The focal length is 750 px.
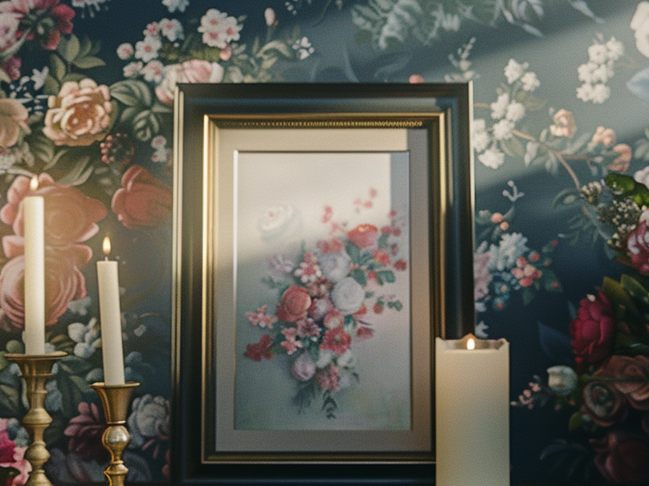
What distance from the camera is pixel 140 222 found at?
1.11 metres

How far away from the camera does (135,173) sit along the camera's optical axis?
1.11 meters

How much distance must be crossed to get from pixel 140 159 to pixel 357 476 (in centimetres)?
55

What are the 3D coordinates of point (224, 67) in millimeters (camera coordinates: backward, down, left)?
(-1124, -259, 148)

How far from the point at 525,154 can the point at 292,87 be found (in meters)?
0.36

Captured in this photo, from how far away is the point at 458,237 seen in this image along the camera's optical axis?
1089 mm

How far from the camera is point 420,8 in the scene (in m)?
1.13

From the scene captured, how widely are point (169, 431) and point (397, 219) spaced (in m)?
0.45

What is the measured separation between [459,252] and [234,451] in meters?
0.43

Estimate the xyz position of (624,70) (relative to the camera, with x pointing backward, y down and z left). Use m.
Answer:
(-1.12, -0.26, -0.44)

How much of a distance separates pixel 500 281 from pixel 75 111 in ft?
2.20

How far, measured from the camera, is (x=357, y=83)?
1109 millimetres

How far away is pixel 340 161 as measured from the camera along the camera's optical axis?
1.11m

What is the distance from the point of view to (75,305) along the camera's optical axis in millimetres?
1100

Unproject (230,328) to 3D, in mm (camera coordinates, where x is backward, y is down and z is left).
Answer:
(-1078, 123, 134)

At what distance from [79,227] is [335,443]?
48 cm

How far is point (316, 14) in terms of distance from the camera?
1130 millimetres

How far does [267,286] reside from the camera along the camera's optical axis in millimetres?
1089
